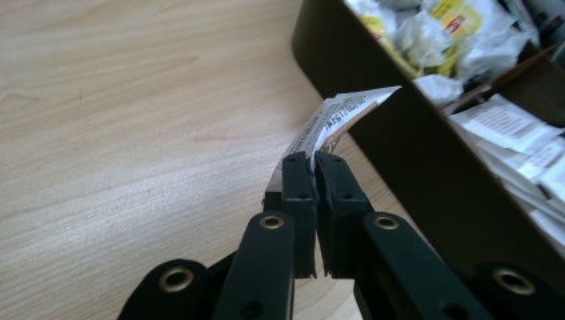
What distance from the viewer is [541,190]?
0.161 metres

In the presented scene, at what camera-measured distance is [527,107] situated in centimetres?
21.0

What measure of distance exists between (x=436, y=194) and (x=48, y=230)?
0.623 ft

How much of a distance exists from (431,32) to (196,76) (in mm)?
144

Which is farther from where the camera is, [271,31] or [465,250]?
[271,31]

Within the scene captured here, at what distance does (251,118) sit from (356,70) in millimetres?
68

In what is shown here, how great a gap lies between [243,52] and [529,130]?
0.197m

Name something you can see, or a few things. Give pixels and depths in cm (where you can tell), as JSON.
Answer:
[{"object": "box", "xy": [400, 134], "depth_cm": 15.4}, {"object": "small paper packet", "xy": [340, 115]}]

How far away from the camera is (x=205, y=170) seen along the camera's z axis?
16.0 centimetres

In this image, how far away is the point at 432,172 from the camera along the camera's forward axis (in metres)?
0.147

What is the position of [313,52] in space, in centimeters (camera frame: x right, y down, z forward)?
(2.0, -7.0, 18.8)

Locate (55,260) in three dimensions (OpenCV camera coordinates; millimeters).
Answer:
(-102, 45, 128)

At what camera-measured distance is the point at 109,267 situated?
0.131 meters

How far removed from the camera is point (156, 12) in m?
0.199

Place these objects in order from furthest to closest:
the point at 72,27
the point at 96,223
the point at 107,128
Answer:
the point at 72,27
the point at 107,128
the point at 96,223

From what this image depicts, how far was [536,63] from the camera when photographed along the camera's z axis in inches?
7.69

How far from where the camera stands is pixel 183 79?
182mm

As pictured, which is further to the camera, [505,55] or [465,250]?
[505,55]
